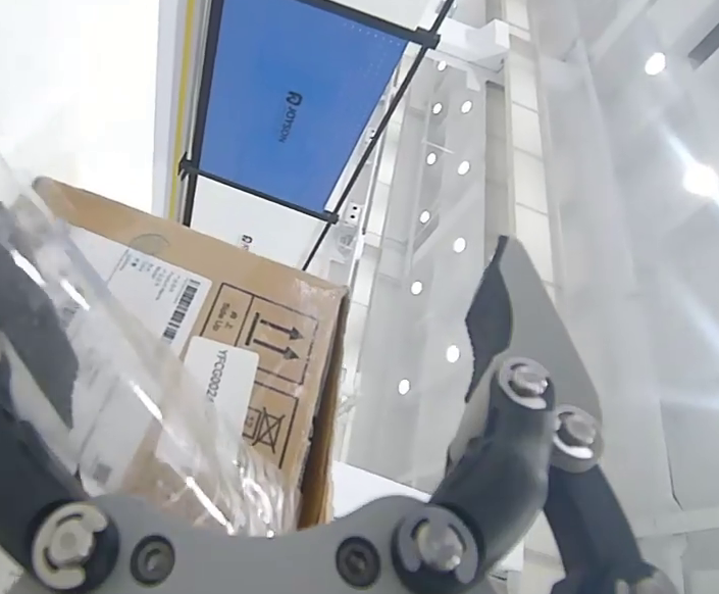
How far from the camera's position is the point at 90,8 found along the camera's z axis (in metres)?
0.194

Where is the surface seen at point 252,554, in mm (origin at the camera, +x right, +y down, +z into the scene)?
(-13, 32, 64)

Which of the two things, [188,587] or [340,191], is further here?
[340,191]

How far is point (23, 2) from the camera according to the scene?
148 millimetres

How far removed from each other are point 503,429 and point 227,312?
0.502ft

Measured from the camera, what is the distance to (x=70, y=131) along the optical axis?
0.740 feet

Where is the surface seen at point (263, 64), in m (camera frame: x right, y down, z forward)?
(-0.484, -1.231, 2.420)

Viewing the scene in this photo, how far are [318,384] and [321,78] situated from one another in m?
2.537

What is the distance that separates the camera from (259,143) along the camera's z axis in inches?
114.34

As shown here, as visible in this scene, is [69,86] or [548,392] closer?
[548,392]

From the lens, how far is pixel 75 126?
0.230m

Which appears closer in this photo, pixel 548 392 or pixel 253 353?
pixel 548 392

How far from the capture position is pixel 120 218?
21.7cm

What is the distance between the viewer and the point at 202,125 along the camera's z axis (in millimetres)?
2820

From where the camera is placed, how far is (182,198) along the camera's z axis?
345.1 centimetres

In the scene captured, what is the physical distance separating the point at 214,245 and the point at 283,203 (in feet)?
10.582

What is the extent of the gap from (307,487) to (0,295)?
0.151m

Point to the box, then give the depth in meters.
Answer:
(245, 334), 0.214 meters
